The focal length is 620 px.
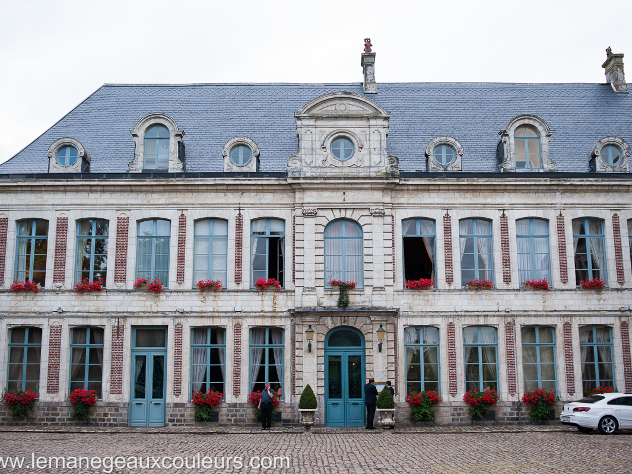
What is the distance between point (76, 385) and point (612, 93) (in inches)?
817

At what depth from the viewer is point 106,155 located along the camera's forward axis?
2030cm

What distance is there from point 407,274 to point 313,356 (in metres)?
3.68

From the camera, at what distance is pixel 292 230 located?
1865 centimetres

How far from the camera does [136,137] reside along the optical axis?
761 inches

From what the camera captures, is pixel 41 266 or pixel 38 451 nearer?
pixel 38 451

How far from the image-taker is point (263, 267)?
18.6 meters

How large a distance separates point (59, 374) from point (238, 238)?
635cm

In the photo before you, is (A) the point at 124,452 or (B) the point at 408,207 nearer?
(A) the point at 124,452

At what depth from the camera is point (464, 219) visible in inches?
741

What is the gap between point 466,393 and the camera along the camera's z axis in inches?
696

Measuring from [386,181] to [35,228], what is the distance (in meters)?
10.6

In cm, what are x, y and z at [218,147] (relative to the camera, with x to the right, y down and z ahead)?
(-317, -292, 2046)

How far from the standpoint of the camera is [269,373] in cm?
1798

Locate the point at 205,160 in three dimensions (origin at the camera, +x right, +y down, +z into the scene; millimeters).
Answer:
(-3511, -2437, 19986)

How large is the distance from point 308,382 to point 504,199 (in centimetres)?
797

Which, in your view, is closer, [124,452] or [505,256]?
[124,452]

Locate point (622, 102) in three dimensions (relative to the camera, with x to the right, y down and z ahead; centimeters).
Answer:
(1107, -485, 2232)

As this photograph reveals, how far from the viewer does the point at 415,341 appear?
1812 cm

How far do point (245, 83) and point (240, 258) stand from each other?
8.13 m

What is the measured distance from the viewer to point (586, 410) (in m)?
15.2
